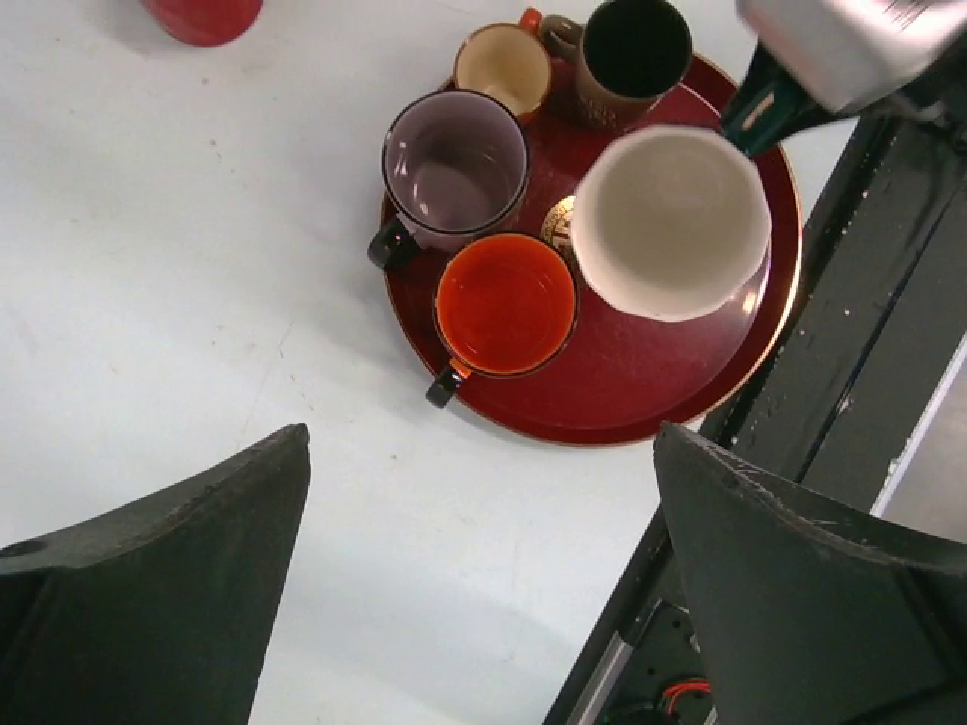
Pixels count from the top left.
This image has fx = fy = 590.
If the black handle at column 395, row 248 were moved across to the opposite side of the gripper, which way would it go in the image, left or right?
right
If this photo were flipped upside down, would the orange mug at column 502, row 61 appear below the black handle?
yes
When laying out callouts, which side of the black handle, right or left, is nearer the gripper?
right
